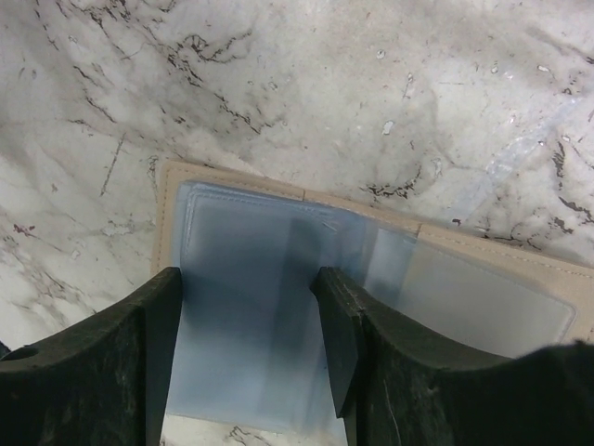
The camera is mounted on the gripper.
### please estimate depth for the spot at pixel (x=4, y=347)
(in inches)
8.7 inches

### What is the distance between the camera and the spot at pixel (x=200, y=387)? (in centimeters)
17.0 centimeters

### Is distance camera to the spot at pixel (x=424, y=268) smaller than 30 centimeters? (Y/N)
Y

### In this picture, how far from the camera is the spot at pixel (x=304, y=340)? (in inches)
6.2 inches

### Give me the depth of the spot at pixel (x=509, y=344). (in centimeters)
14.3 centimeters

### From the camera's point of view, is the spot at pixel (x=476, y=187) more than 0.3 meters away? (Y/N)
N

